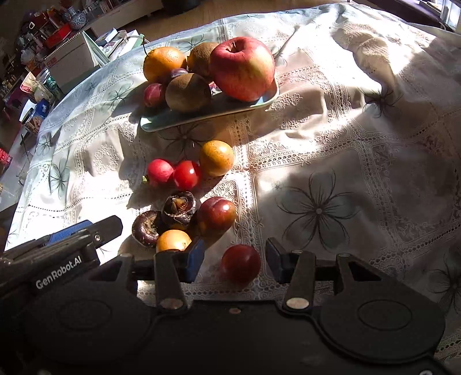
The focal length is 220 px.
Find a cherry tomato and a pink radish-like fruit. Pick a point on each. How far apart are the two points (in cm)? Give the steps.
Cherry tomato: pixel (186, 174), depth ≈ 22.2 cm
Pink radish-like fruit: pixel (160, 172), depth ≈ 22.9 cm
Difference across the image ≈ 3.3 cm
Depth difference = 22.9 - 22.2 = 0.7 cm
Straight-line distance = sqrt(difference across the image^2 + depth difference^2) = sqrt(3.3^2 + 0.7^2) = 3.4 cm
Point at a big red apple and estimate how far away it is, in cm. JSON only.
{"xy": [242, 68], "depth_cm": 19.4}
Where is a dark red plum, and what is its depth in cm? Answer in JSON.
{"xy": [241, 267], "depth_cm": 16.8}
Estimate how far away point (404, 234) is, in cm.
15.3
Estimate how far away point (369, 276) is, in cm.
6.6
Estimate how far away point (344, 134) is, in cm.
20.9
